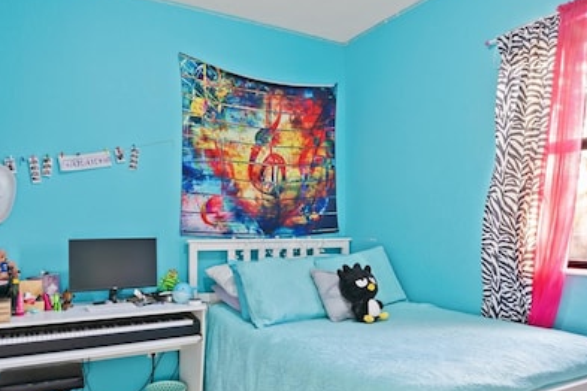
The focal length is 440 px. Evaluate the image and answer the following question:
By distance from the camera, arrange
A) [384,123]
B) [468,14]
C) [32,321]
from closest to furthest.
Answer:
[32,321] → [468,14] → [384,123]

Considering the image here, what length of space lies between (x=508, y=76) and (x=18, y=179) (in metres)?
2.86

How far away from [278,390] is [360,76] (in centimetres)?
264

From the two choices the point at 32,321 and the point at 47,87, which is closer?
the point at 32,321

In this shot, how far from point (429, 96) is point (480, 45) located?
0.42 m

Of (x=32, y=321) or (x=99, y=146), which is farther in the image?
(x=99, y=146)

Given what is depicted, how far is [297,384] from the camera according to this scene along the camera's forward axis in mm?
1902

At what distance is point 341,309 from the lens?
257 centimetres

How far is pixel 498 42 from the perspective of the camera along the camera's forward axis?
2764 millimetres

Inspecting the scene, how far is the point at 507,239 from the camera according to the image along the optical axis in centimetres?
261

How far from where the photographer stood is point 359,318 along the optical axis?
2565 mm

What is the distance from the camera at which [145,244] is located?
2.70 metres

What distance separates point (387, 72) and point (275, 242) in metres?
1.54

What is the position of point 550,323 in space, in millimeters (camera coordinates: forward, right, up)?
(2448, 1314, -672)

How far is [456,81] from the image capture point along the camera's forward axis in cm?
303

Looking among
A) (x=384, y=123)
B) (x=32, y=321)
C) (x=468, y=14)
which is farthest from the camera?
(x=384, y=123)

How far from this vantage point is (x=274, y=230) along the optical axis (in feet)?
11.2

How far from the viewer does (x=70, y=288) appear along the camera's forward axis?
242cm

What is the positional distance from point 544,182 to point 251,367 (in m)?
1.79

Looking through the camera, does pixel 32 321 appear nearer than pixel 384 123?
Yes

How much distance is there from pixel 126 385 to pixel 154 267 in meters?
0.81

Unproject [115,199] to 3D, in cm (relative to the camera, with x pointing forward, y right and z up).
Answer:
(276, -116, -3)

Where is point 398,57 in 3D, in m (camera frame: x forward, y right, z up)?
(3.45, 0.74, 1.00)
